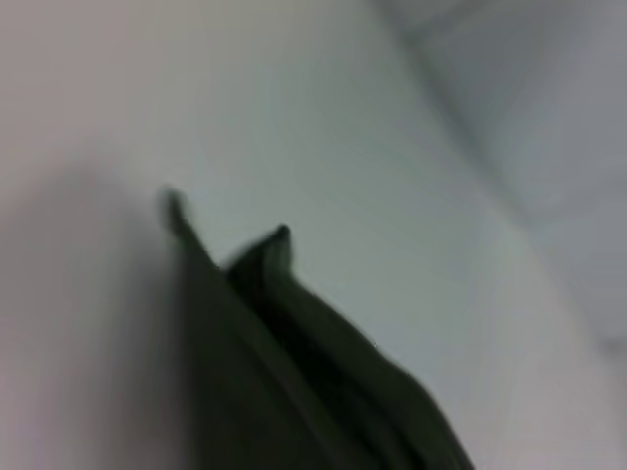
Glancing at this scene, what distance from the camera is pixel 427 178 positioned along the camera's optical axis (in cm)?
70.6

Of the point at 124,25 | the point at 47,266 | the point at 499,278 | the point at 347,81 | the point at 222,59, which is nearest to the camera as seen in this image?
the point at 47,266

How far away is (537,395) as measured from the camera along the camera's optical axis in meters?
0.699

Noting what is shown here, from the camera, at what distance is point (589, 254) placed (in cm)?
99.6

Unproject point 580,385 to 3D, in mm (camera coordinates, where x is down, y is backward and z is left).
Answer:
(217, -893, -405)

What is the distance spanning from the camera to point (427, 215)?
2.129 ft

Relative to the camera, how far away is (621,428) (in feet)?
3.314

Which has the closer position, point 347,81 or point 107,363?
point 107,363

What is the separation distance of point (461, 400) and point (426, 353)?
0.186 ft

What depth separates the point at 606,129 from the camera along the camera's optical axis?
83.3 cm

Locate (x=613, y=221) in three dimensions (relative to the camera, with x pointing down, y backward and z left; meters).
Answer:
(-0.027, -0.938, -0.477)

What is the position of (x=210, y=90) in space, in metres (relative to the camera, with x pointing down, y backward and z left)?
(-0.098, -0.394, 0.063)

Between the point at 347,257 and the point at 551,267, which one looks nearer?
the point at 347,257

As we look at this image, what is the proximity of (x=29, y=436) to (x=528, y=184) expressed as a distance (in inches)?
33.32

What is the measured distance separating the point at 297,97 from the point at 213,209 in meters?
0.194

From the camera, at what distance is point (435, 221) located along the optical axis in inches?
26.10

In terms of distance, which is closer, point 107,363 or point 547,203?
point 107,363

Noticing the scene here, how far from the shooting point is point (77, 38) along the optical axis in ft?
1.031

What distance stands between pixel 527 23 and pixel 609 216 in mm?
353

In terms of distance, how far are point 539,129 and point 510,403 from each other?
1.379 feet

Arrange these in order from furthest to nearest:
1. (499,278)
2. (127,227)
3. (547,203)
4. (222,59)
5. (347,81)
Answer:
1. (547,203)
2. (499,278)
3. (347,81)
4. (222,59)
5. (127,227)

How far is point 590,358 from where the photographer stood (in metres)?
1.038

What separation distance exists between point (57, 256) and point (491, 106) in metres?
0.720
